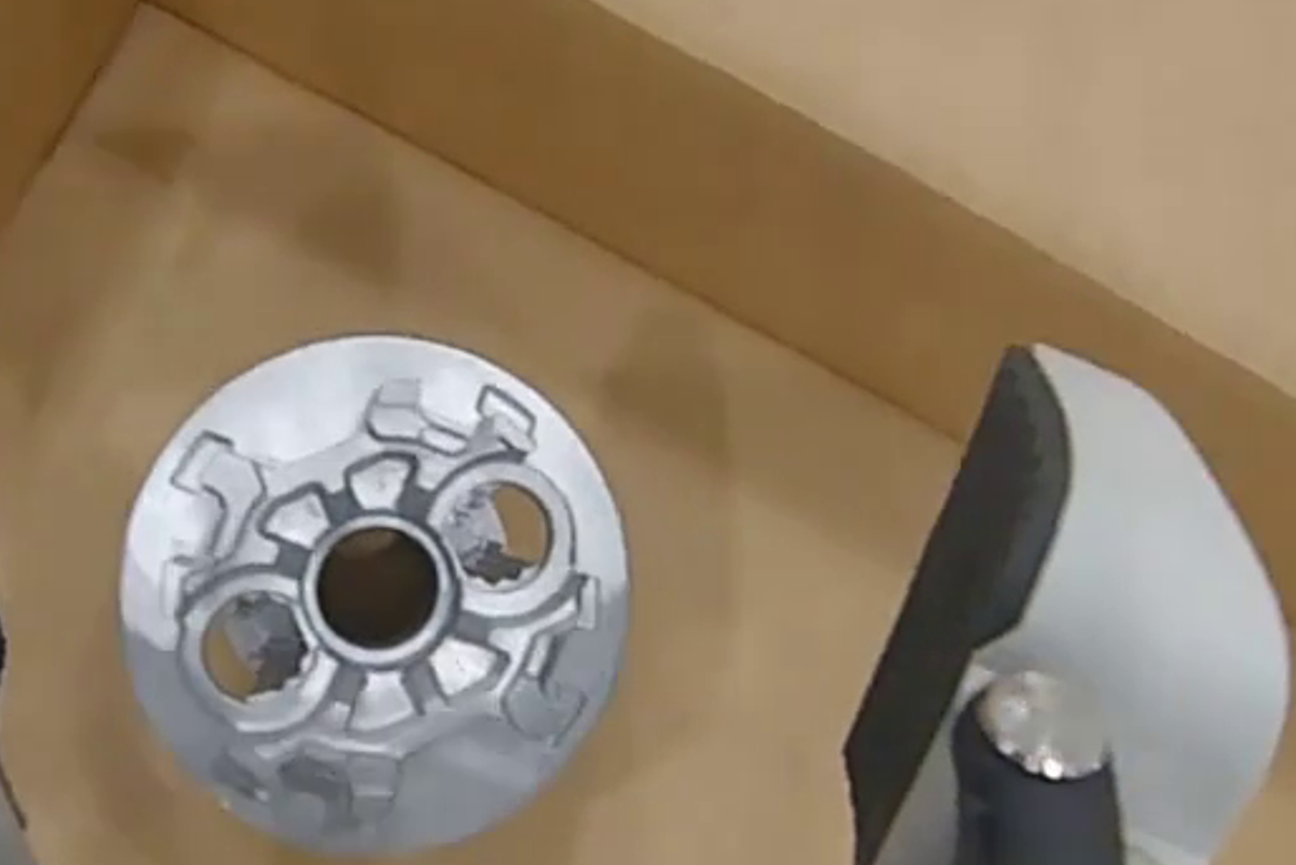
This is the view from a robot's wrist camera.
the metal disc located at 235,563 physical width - 5.7 cm.
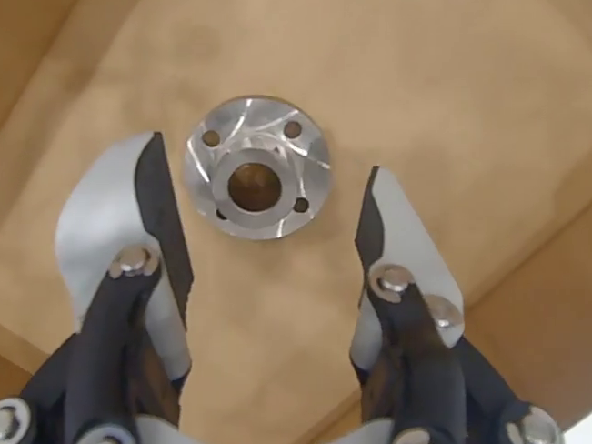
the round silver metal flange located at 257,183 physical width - 5.3 cm.
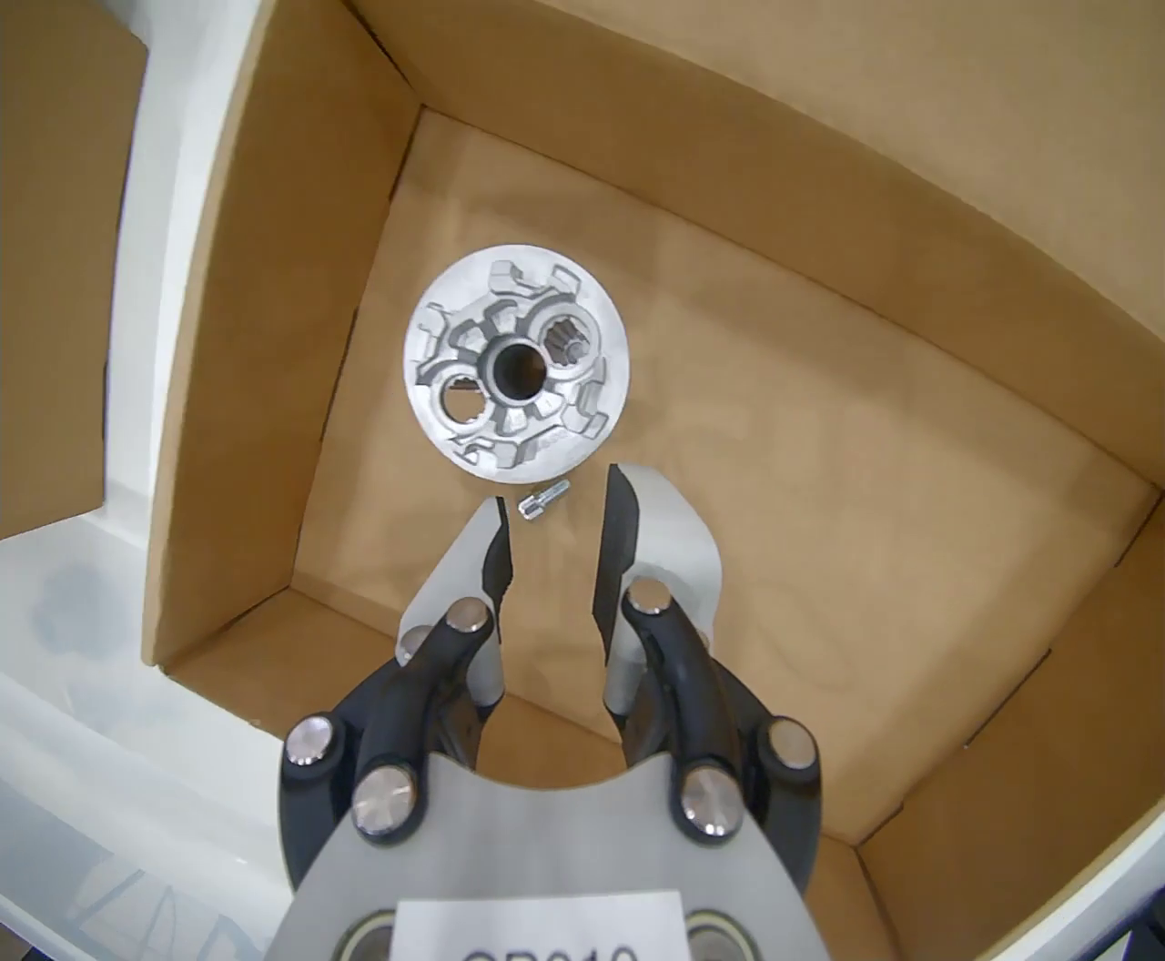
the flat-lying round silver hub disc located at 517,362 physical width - 5.7 cm.
